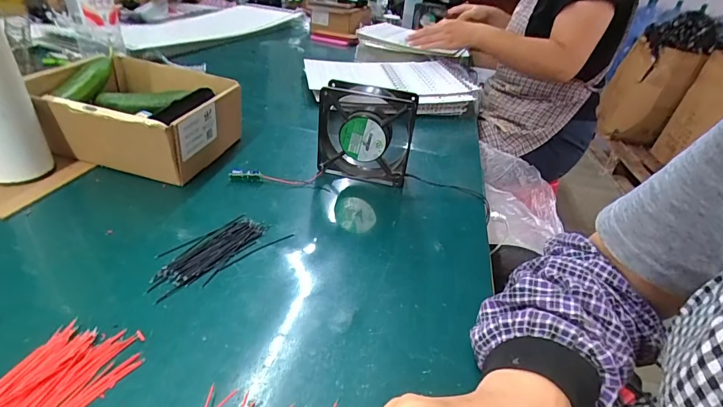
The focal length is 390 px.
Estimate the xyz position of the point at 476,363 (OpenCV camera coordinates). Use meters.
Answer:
(0.089, 0.124, 0.300)

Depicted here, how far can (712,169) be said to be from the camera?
0.768 ft

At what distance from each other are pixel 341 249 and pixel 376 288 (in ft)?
0.222

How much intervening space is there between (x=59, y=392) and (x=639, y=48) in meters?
2.515

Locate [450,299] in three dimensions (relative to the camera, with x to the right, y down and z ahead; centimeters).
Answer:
(8.3, 8.9, 36.2)

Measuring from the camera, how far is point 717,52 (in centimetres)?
173.5

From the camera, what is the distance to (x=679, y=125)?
1815 mm

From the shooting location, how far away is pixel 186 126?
1.492 feet

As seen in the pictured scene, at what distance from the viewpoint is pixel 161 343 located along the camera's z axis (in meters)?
0.301

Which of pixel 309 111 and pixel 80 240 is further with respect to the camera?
pixel 309 111

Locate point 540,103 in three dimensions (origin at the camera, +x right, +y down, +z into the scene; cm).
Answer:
(45.2, -25.2, 97.9)

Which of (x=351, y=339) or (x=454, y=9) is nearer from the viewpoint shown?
(x=351, y=339)

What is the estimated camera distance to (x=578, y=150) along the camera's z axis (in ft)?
3.433

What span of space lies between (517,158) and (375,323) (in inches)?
29.94

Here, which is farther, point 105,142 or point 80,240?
point 105,142

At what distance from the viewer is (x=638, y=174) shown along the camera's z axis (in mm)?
1855

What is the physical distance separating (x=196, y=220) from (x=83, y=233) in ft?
0.346

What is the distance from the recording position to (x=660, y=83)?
1884 millimetres

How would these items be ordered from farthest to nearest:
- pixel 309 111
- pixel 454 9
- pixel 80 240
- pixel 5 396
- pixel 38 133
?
pixel 454 9 → pixel 309 111 → pixel 38 133 → pixel 80 240 → pixel 5 396

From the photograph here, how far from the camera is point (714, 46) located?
174.0 cm

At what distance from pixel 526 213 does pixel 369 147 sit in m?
0.426

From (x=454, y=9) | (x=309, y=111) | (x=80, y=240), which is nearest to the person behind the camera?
(x=80, y=240)

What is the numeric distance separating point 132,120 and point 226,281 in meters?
0.223
